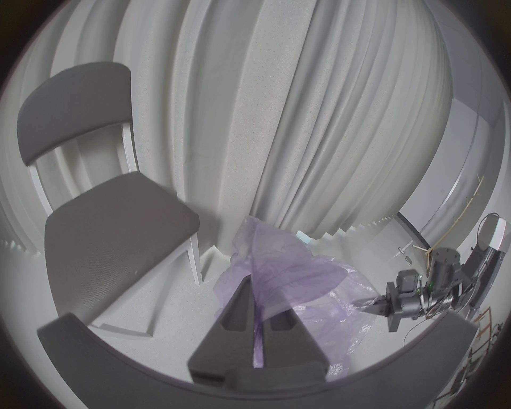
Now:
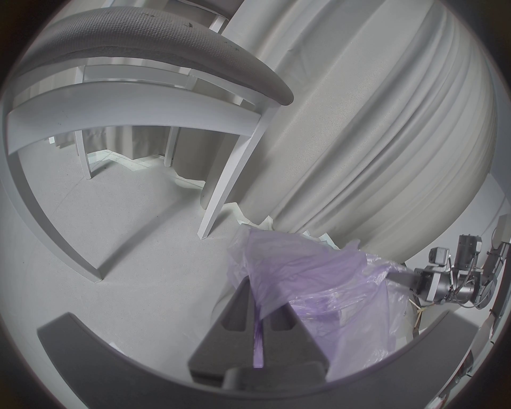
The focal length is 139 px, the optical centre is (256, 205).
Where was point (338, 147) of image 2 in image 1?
[266, 186]
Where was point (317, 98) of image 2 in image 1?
[229, 163]
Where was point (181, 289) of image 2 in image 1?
[200, 322]
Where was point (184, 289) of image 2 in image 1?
[202, 322]
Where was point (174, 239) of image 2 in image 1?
[183, 293]
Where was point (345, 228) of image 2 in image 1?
[313, 223]
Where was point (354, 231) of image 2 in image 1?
[322, 223]
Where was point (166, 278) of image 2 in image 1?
[189, 320]
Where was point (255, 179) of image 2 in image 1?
[217, 229]
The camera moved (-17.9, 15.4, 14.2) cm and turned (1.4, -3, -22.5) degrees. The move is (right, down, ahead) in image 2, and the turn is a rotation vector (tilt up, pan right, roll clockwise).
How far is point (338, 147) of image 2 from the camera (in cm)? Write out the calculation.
Same point in image 1: (266, 186)
Lens distortion: too large to triangulate
Estimated depth: about 39.5 cm
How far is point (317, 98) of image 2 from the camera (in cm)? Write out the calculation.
Same point in image 1: (229, 163)
Lens distortion: too large to triangulate
Estimated depth: about 30.9 cm
